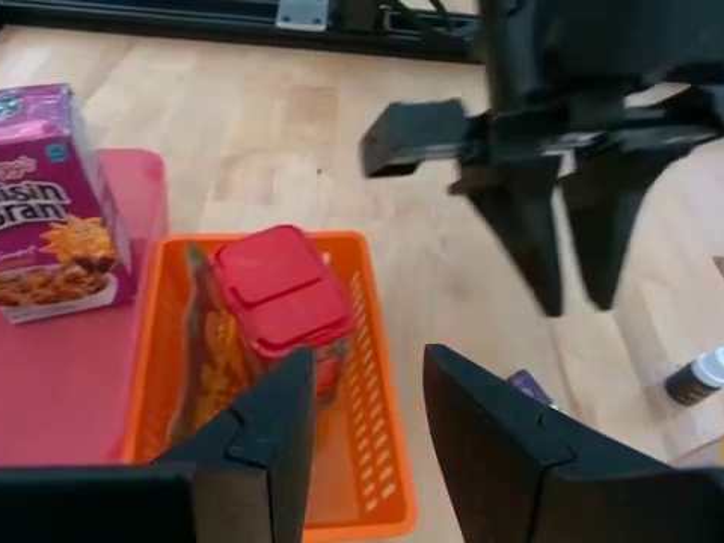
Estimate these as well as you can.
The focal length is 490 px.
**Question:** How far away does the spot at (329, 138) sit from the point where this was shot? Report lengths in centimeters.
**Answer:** about 41.1 cm

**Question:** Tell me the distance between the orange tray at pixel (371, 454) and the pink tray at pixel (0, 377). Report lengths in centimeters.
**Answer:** about 20.3 cm

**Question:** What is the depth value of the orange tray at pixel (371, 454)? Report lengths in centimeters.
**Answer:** about 22.2 cm

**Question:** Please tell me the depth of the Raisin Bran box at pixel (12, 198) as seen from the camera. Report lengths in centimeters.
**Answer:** about 20.5 cm

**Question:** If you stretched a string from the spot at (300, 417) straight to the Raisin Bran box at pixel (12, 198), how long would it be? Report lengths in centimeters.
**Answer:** about 20.2 cm

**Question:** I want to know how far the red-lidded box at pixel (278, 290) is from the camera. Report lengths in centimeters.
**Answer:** about 20.6 cm

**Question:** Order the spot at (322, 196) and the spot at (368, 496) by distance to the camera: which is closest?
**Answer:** the spot at (368, 496)

